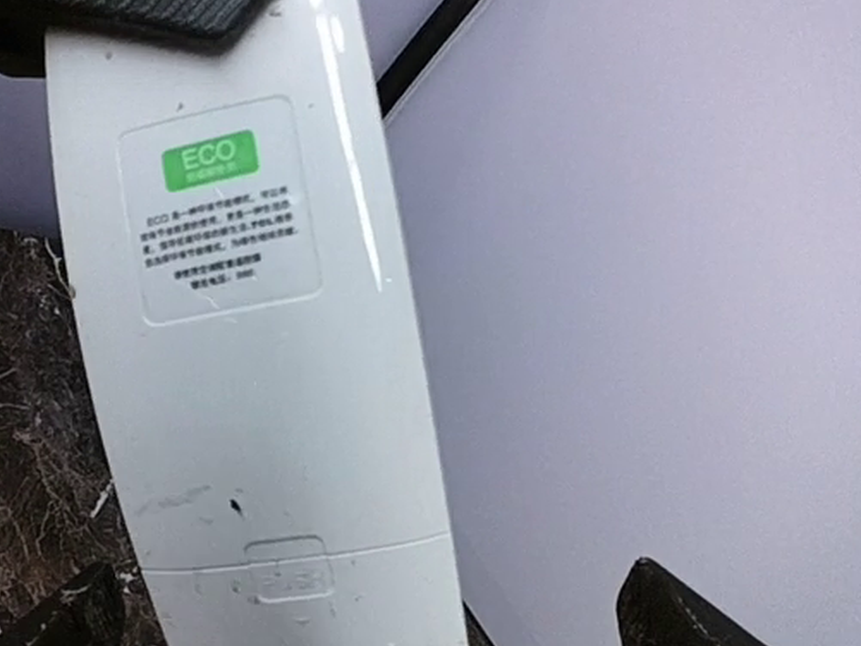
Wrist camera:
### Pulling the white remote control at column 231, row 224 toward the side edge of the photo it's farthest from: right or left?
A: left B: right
B

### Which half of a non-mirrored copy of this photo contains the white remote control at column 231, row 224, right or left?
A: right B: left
B

